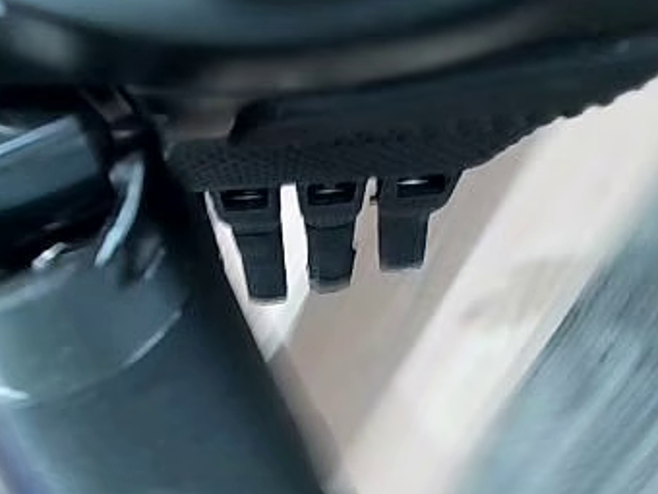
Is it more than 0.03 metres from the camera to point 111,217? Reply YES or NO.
YES
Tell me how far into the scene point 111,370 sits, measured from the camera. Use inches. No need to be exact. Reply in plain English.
Point 111,370 is at a depth of 3 inches.
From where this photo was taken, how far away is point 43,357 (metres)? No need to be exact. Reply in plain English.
The estimated depth of point 43,357 from the camera is 0.07 metres.
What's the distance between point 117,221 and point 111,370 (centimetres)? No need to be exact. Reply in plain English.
The Euclidean distance from point 117,221 to point 111,370 measures 2 centimetres.
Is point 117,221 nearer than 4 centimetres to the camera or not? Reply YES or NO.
NO
